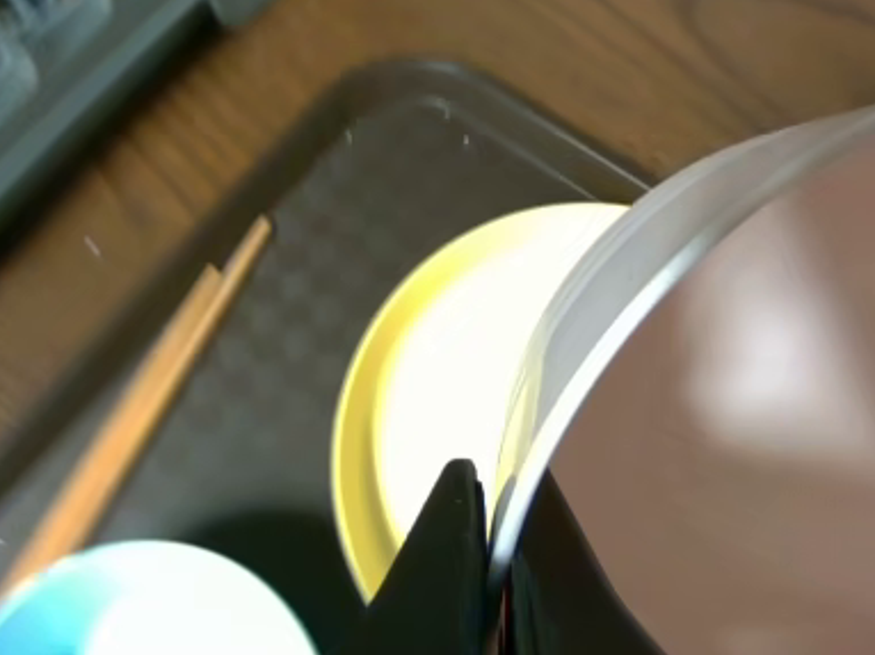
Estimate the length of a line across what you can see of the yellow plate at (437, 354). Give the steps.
Real size ≈ 14.6 cm
Edge pixels: (355, 581), (520, 212)
Apparent size = √((520 - 355)² + (581 - 212)²) = 404 px
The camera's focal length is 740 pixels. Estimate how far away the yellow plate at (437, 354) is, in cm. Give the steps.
Distance from the camera = focal length × real size / apparent size = 740 × 14.6 / 404 = 26.7 cm
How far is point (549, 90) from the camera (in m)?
0.335
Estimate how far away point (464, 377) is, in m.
0.276
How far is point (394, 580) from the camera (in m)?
0.064
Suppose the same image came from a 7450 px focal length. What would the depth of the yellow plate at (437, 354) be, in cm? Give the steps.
Distance from the camera = focal length × real size / apparent size = 7450 × 14.6 / 404 = 269.2 cm
